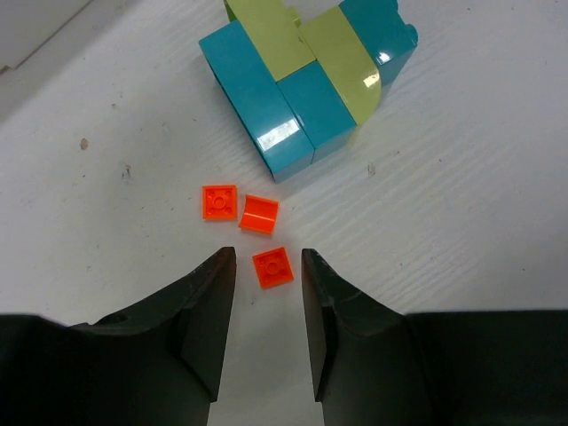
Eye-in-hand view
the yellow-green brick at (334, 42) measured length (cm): 4.5
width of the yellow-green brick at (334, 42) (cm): 1.8
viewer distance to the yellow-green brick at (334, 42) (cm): 14.0
